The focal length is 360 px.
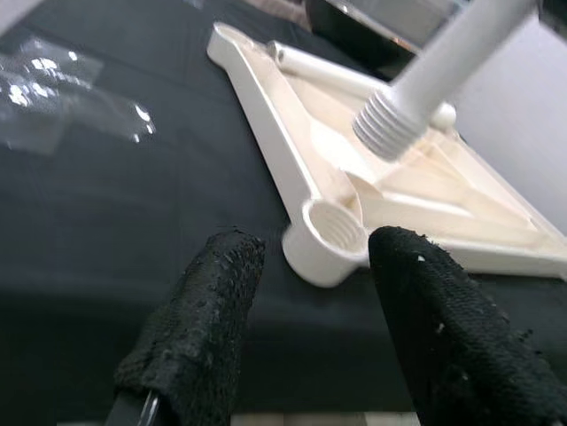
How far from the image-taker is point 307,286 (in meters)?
0.239

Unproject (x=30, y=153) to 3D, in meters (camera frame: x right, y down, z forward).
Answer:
(-0.158, -0.036, 0.221)

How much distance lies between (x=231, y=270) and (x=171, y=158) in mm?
227

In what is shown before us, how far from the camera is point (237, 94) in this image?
38.5cm

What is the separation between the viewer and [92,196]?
0.223 meters

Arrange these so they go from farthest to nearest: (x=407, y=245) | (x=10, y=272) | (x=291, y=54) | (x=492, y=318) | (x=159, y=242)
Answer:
(x=291, y=54)
(x=159, y=242)
(x=10, y=272)
(x=407, y=245)
(x=492, y=318)

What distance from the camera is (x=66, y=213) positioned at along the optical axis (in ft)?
0.676

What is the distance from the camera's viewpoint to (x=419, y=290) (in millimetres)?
69

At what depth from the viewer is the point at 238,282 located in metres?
0.073

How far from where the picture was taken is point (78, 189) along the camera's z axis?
0.726 ft

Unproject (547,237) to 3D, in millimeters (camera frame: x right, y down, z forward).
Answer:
(320, 31, 442)

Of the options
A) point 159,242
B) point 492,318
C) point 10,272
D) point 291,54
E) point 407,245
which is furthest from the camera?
point 291,54

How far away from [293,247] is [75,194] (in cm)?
13.8

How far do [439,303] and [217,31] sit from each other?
17.67 inches

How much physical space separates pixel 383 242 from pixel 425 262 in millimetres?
21

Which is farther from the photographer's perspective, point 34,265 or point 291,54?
point 291,54

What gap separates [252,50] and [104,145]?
8.98 inches

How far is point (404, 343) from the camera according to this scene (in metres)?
0.074

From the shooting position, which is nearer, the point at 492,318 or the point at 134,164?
the point at 492,318

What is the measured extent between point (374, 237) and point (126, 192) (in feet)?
0.621

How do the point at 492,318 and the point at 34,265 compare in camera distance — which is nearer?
the point at 492,318

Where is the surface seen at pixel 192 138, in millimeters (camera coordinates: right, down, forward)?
(-82, -64, 312)

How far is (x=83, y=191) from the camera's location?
22.2cm
